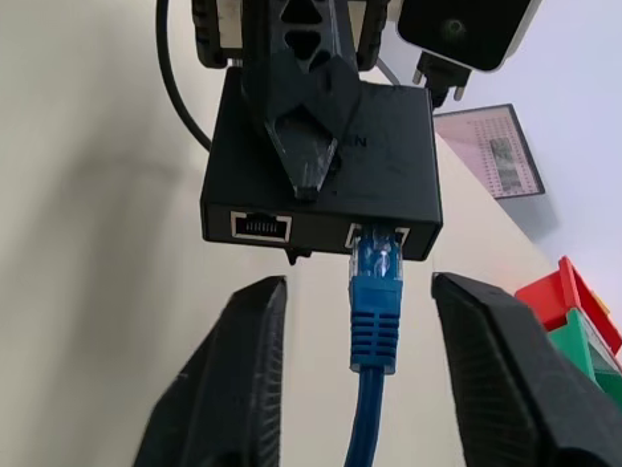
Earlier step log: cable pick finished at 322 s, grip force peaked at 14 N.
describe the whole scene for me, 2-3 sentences A black box with network ports sits over a pale surface, with a blue cable plugged into the right port and the left port empty. Dark gripper fingers come in from the bottom on either side of the cable, and another black gripper reaches over the box from the top. Red and green bins are partly visible at the right edge.
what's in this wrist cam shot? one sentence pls A blue Ethernet cable is plugged into one of the ports on a black box, with black gripper fingers in the foreground and another black gripper over the box.
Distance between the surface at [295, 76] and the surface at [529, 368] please It's about 0.080 m.
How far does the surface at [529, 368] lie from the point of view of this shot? Looks like 0.066 m.
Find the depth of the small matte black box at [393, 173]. Looks like 0.122 m.
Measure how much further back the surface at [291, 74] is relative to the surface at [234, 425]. Roughly 0.056 m.
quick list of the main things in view black box, blue Ethernet cable, black grippers, red and green bins
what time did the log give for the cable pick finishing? 322 s
